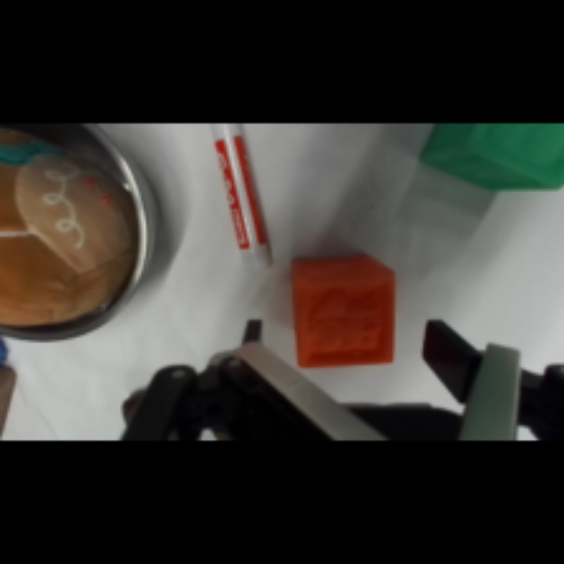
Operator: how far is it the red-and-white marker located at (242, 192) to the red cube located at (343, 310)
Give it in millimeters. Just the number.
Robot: 94
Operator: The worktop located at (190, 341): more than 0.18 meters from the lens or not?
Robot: yes
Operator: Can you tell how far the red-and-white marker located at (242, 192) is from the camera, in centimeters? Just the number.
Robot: 18.7
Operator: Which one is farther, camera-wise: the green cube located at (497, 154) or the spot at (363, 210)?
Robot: spot at (363, 210)
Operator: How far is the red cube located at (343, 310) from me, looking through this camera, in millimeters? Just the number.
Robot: 170
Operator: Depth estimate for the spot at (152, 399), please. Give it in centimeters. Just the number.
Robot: 9.0
